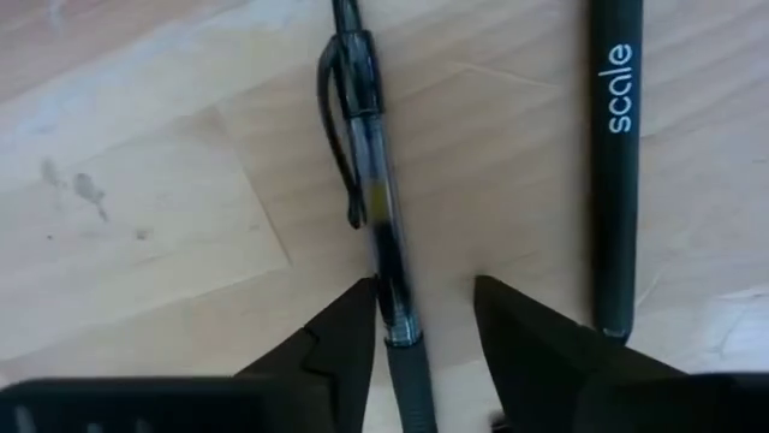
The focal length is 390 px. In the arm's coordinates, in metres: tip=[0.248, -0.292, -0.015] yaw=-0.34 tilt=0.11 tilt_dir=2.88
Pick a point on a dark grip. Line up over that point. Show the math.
Dark grip: pixel (412, 383)
Where the gripper would land: (423, 288)
Gap right in the image ≈ -0.002 m
Gap up in the image ≈ -0.016 m
Image right, in the arm's axes = (cos(yaw), sin(yaw)) = (cos(-0.34), sin(-0.34)) = (0.943, -0.333)
Image up, in the arm's axes = (-sin(yaw), cos(yaw)) = (0.333, 0.943)
Move = gap right × image right + gap up × image up = -0.002 × (0.943, -0.333) + (-0.016) × (0.333, 0.943) = (-0.007, -0.014) m
New position = tip + move = (0.248, -0.292) + (-0.007, -0.014) = (0.241, -0.306) m
Distance to move = √((-0.007)² + (-0.014)²) = 0.016 m
Lined up already (within 0.02 m)? 0.016 < 0.02, so yes
